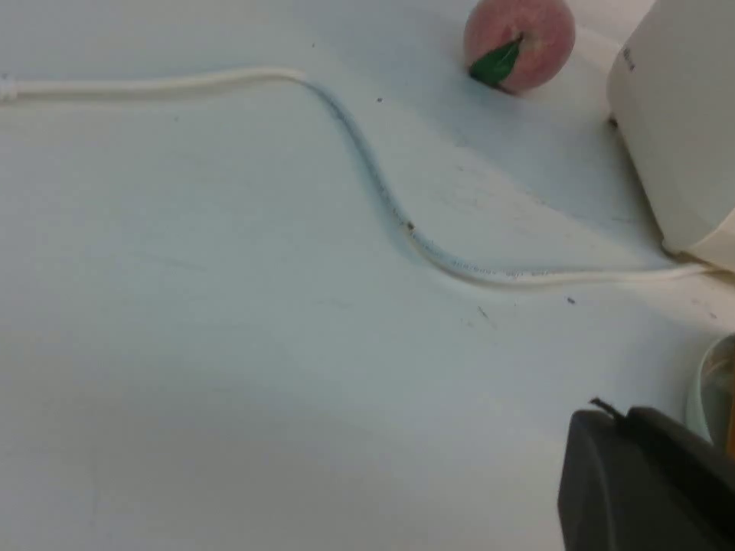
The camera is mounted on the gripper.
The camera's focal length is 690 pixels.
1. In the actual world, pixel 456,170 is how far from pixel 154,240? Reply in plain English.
The 3D distance between pixel 456,170 and pixel 154,240 comes to 200 mm.
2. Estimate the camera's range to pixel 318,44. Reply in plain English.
Pixel 318,44 is at a depth of 460 mm.
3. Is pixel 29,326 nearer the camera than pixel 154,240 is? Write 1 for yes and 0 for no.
1
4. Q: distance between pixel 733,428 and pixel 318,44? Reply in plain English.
The Euclidean distance from pixel 733,428 to pixel 318,44 measures 330 mm.
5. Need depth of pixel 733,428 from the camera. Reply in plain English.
Relative to the camera, pixel 733,428 sits at a depth of 297 mm.
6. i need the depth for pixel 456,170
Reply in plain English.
Seen from the camera, pixel 456,170 lies at a depth of 412 mm.
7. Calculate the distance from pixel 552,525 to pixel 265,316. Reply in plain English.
The direct distance between pixel 552,525 and pixel 265,316 works out to 131 mm.
